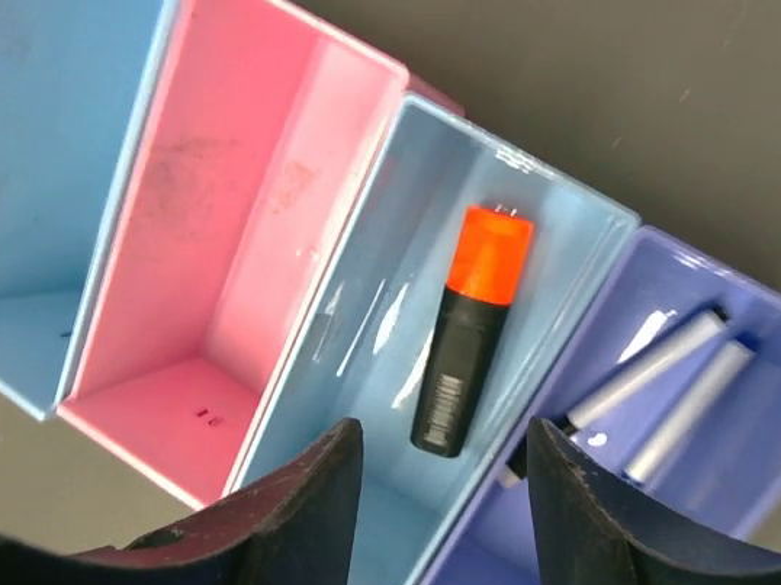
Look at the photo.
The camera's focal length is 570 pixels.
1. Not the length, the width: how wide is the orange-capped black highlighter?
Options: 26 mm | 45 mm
26 mm
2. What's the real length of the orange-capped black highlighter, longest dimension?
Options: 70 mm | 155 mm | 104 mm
104 mm
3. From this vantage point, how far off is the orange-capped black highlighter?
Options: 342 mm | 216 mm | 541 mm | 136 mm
216 mm
